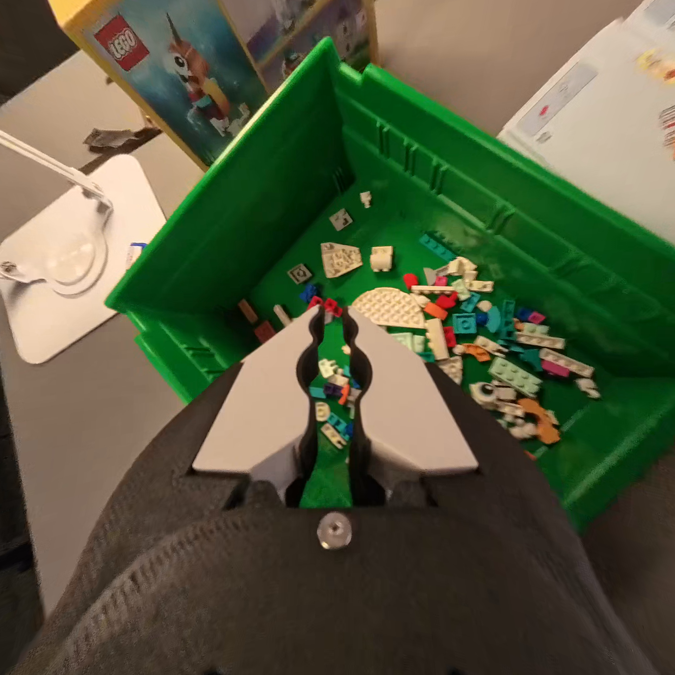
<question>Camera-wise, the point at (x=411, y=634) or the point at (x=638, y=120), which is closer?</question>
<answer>The point at (x=411, y=634).</answer>
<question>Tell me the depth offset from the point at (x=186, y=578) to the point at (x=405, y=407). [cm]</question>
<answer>3.5 cm.</answer>
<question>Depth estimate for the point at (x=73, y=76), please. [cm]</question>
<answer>35.7 cm.</answer>
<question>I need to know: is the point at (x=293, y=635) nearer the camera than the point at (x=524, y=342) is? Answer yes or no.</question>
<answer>Yes.</answer>
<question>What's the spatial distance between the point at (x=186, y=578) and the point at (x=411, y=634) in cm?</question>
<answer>3.5 cm.</answer>
